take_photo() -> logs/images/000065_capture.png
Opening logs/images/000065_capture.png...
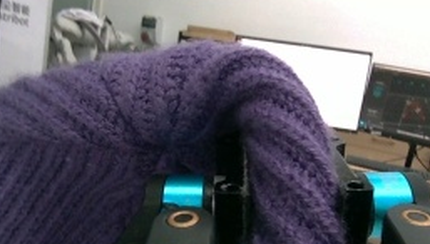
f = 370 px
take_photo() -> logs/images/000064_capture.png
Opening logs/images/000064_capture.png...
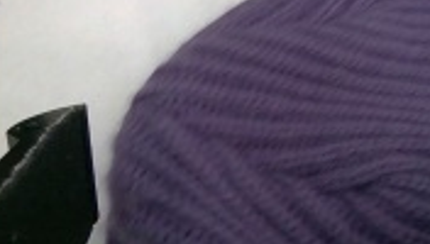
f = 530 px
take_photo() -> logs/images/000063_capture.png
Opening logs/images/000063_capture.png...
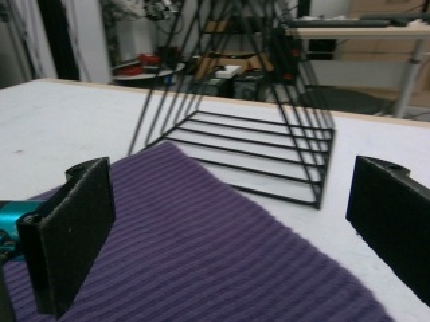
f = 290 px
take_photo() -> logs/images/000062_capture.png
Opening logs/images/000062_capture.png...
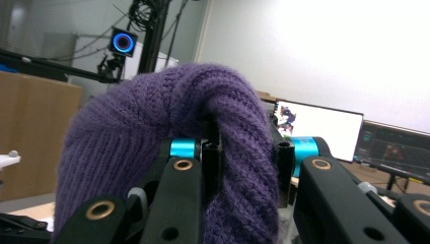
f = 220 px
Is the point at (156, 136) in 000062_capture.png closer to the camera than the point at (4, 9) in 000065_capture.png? yes
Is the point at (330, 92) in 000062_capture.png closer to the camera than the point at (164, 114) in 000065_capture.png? no
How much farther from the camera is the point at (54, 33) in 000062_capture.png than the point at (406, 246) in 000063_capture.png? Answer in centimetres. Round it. 219 cm
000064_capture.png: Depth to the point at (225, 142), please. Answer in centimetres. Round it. 12 cm
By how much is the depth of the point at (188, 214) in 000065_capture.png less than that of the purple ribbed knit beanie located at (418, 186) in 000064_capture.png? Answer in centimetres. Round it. 4 cm
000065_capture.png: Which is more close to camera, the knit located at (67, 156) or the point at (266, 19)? the knit located at (67, 156)
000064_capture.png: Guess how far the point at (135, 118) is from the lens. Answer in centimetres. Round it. 13 cm
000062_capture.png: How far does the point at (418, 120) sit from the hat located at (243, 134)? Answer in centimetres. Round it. 324 cm
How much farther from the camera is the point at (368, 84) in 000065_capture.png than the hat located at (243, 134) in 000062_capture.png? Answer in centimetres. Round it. 160 cm
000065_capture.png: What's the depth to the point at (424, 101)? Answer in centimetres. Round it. 158 cm
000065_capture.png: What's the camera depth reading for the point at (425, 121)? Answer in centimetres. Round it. 158 cm
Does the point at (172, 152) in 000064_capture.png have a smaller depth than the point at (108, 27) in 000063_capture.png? yes
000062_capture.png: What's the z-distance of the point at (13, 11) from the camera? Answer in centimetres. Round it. 200 cm
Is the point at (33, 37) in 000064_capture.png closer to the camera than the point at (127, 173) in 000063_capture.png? yes
